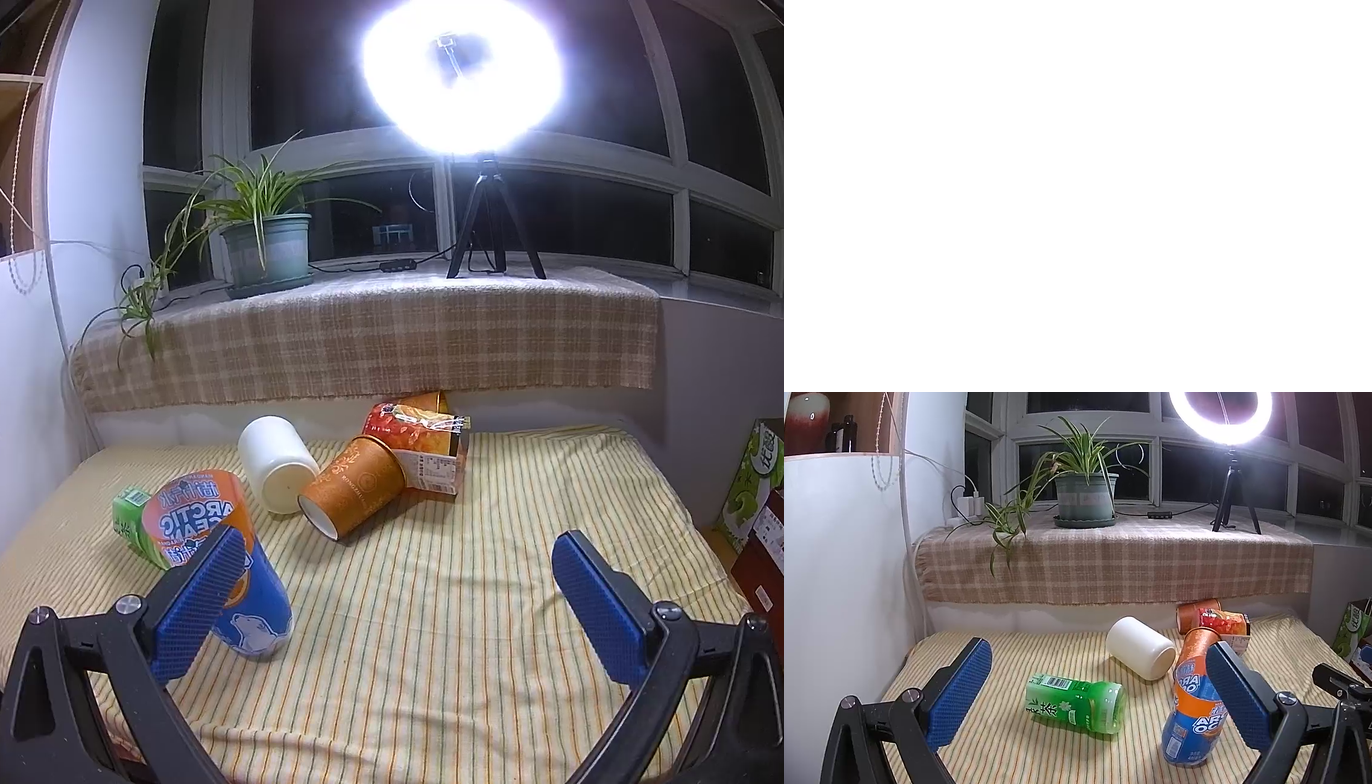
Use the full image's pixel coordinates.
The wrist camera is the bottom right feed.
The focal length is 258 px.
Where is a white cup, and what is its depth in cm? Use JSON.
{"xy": [1140, 647], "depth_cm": 36.0}
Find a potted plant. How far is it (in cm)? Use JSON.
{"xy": [1085, 497], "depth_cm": 53.1}
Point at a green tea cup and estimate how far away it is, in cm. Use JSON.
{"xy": [1076, 706], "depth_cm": 26.5}
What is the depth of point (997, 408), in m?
0.96
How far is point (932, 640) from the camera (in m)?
0.45
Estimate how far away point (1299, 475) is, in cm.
112.4
